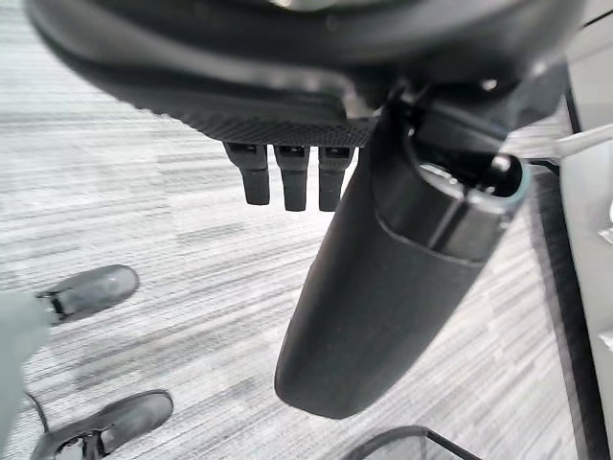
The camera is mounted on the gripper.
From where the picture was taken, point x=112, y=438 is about 45.0 centimetres away.
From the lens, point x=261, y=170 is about 13.4 centimetres away.
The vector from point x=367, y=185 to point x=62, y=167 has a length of 63.4 centimetres.
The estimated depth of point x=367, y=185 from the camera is 6.4 centimetres.
